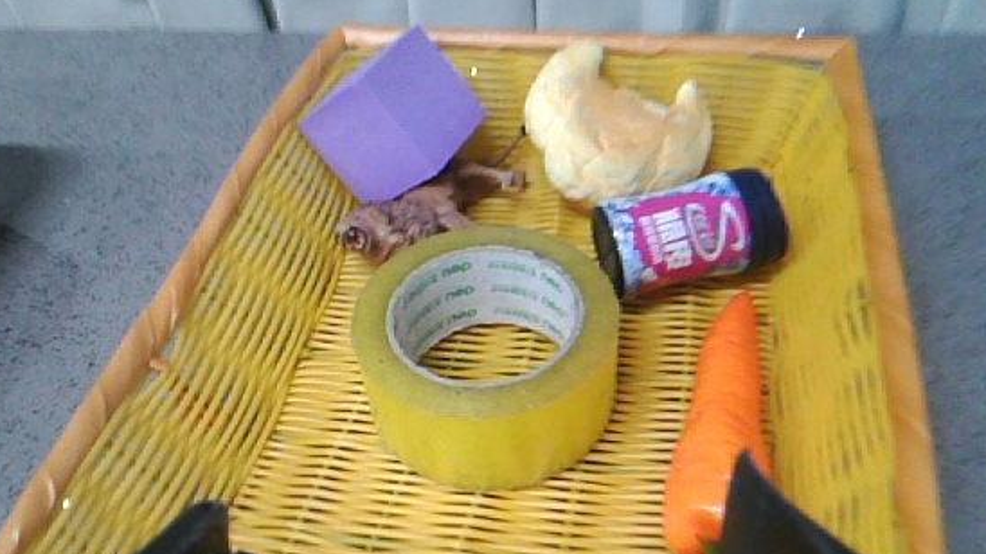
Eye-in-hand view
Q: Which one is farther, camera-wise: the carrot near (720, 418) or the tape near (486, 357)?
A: That would be the tape.
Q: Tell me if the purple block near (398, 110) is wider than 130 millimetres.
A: no
